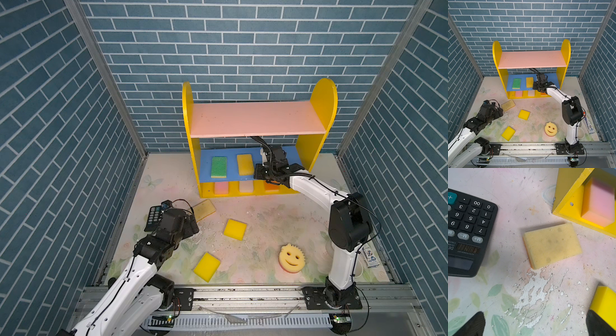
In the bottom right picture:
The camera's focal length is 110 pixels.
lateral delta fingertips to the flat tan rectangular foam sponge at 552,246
4.0 centimeters right.

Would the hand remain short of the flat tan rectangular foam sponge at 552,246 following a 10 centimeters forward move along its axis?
Yes.

